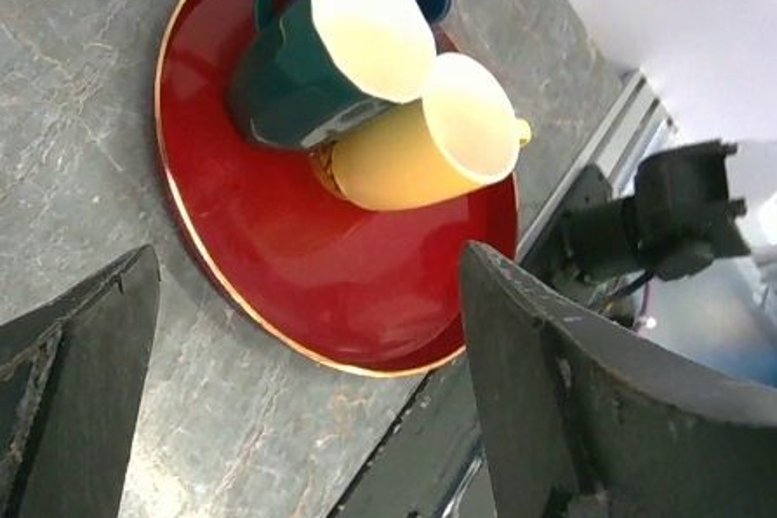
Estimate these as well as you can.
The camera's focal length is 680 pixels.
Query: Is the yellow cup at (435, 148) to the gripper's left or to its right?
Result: Right.
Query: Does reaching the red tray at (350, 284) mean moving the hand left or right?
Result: Right.
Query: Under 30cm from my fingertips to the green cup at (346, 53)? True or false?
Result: True.
